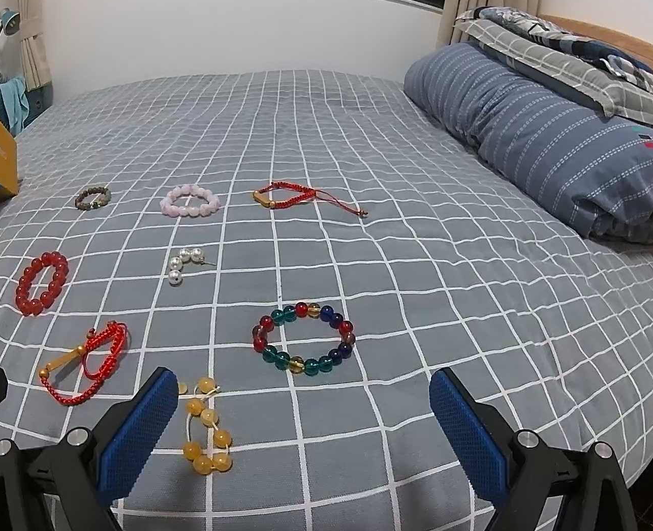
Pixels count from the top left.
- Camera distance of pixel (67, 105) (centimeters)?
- About 78.9 cm.
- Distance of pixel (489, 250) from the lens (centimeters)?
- Pixel (489, 250) sits about 32.3 cm away.
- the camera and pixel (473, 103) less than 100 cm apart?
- yes
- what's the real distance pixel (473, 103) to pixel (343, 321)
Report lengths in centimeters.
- I get 68.1 cm.
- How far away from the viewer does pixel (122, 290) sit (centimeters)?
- Estimated at 21.9 cm.
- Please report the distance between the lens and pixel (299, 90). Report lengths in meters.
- 0.876 m.
